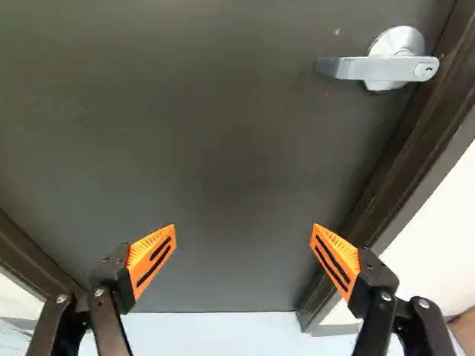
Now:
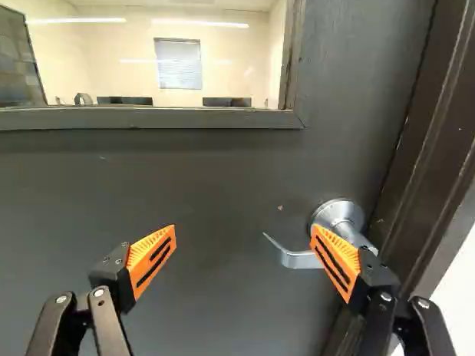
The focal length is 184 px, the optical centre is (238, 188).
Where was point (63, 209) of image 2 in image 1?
[129, 20]
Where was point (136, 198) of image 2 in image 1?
[196, 7]
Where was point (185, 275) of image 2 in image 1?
[234, 115]
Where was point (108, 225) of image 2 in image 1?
[169, 43]
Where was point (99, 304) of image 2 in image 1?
on the gripper
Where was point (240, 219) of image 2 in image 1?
[294, 44]
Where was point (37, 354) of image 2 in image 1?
on the gripper
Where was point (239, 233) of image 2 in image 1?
[291, 65]
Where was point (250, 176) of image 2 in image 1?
out of view
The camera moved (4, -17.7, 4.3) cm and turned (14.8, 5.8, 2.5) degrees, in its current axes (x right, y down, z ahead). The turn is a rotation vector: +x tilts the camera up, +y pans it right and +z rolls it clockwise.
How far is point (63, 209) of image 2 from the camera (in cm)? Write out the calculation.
Match in image 1: (129, 20)
Lens distortion: too large to triangulate
Depth by eye ≈ 22.8 cm
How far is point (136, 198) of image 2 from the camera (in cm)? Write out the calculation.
Match in image 1: (196, 7)
Lens distortion: small
With the camera's turn undone = (196, 7) rotated by (-14.8, -5.8, -2.5) degrees = (180, 82)
Shift in y = 82 − 198 = -116 px
Pixels from centre = 82 − 188 = -106 px
Depth = (focal length × move down − pixels from centre × move ahead) / shift = (184 × (-17.7) − (-106) × 4.3) / (-116) = (-3256.8 − (-455.8)) / (-116) = -2801 / (-116) = 24.1 cm
